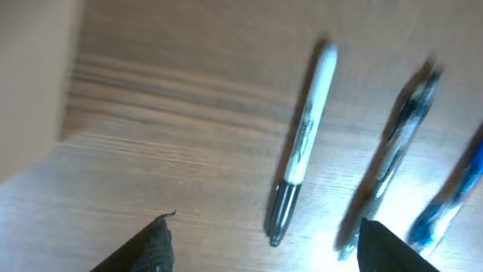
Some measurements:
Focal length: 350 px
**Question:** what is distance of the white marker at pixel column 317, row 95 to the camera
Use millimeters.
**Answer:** 208mm.

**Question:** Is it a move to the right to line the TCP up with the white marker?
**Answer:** Yes.

